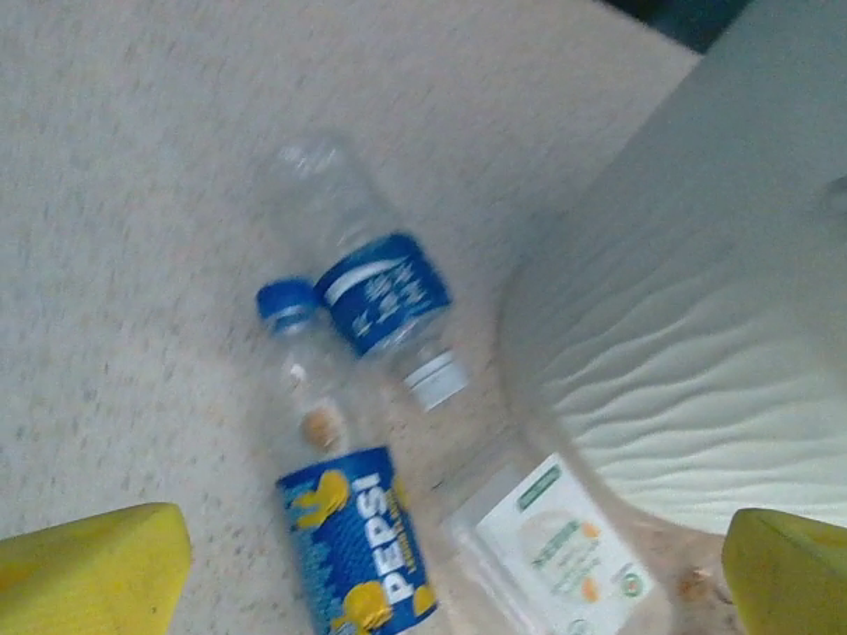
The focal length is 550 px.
<question>Answer with one object name: which is closer to the gripper's fingertips, the blue cap @ x=287, y=301 or the blue label @ x=368, y=590? Answer in JSON.</question>
<answer>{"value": "blue label"}</answer>
<question>Down or up in the picture: which way must the white label @ x=548, y=532 go to end up at the blue cap @ x=287, y=301? Answer in JSON.</question>
<answer>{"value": "up"}</answer>
<question>To reach the white label @ x=548, y=532, does the blue cap @ x=287, y=301 need to go left or right, judging by the image? Answer in JSON.</question>
<answer>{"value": "right"}</answer>
